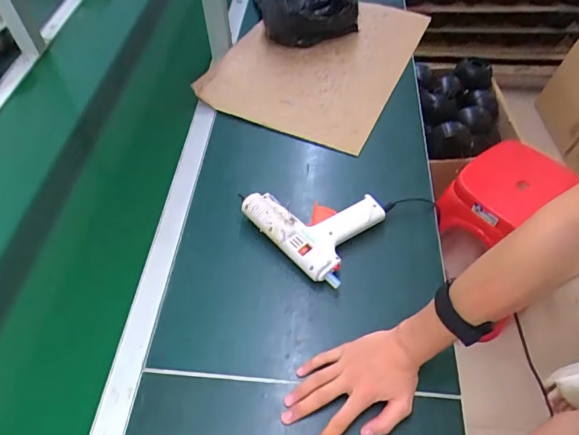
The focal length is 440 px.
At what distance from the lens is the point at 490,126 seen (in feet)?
4.451

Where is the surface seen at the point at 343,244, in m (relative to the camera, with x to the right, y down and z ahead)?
(0.079, 0.040, 0.636)

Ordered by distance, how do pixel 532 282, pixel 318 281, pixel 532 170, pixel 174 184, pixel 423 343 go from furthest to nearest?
1. pixel 532 170
2. pixel 174 184
3. pixel 318 281
4. pixel 423 343
5. pixel 532 282

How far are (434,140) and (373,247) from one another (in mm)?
748

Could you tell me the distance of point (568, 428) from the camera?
0.685 metres

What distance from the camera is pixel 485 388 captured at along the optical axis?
1198 millimetres

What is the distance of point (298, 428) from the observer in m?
0.506

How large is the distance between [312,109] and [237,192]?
0.774 feet

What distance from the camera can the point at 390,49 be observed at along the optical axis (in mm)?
964

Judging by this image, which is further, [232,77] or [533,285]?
[232,77]

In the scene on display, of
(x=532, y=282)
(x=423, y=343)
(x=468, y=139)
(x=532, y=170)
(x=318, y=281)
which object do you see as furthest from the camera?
(x=468, y=139)

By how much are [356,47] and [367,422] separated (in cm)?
74.5

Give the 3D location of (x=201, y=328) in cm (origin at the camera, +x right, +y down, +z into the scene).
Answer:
(-11.7, 14.7, 58.0)

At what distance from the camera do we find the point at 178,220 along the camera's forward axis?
776 millimetres

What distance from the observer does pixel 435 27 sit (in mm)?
1493

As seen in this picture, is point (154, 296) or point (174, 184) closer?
point (154, 296)

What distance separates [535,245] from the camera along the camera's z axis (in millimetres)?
365

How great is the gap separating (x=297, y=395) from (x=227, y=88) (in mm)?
583

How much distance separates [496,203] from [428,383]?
70.0 centimetres

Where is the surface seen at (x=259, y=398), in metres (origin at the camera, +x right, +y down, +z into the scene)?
(-0.037, 0.220, 0.530)

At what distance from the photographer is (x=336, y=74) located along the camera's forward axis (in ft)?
2.807

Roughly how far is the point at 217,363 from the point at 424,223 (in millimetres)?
373

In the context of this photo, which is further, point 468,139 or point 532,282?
point 468,139
